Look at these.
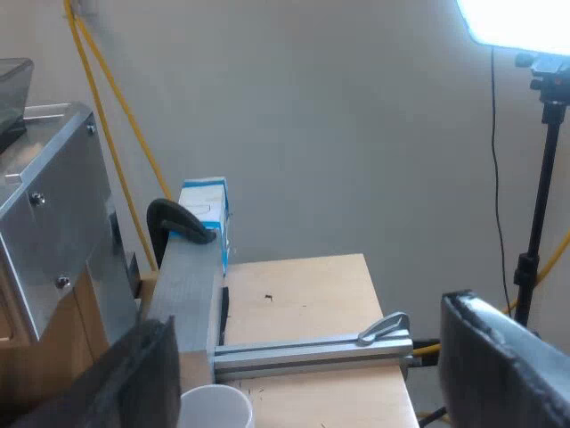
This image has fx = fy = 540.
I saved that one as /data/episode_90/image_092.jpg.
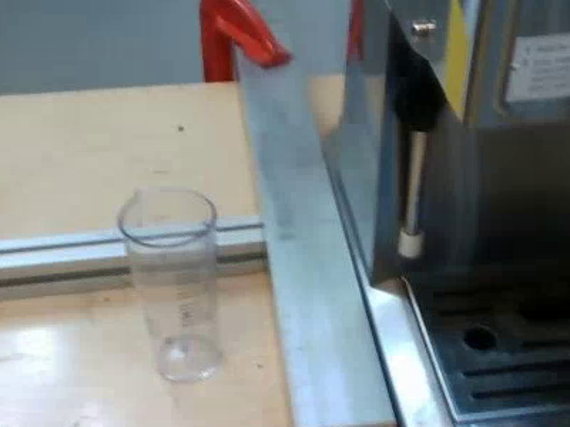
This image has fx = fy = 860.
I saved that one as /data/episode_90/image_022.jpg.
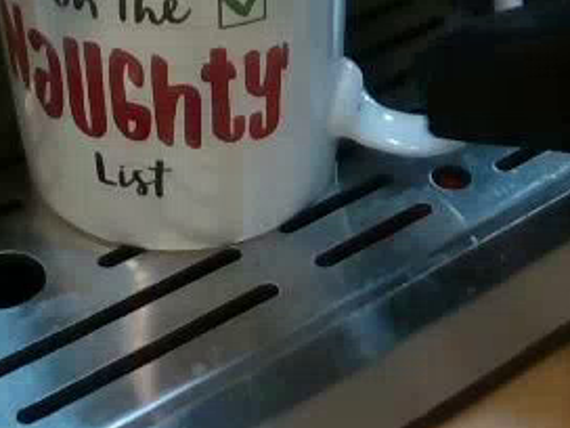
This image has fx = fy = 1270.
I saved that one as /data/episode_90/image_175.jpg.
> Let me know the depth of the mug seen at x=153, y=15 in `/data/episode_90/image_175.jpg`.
26.8 centimetres
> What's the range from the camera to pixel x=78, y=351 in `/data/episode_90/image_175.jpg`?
29.0 centimetres
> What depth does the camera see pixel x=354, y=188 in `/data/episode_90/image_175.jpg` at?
33.2 centimetres
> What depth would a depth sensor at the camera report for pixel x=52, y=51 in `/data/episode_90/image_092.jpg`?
117.5 centimetres
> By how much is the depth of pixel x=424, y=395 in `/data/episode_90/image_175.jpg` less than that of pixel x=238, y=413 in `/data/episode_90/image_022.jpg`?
18.3 centimetres
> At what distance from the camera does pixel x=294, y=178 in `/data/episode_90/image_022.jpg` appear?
60.5 centimetres
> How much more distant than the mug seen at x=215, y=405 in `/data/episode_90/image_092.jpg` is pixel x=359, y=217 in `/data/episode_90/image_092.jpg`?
89.3 centimetres
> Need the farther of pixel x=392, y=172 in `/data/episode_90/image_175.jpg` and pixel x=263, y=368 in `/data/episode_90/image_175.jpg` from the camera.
Pixel x=392, y=172 in `/data/episode_90/image_175.jpg`
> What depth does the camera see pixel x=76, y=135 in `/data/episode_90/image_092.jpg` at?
50.6 centimetres
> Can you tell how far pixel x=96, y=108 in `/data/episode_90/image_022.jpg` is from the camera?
78.0 centimetres
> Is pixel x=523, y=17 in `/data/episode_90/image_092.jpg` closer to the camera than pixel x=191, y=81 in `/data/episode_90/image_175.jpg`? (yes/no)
No
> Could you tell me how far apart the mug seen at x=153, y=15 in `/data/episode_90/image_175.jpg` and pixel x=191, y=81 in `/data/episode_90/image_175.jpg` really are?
1.8 centimetres
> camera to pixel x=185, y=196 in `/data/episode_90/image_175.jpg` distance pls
30.3 centimetres
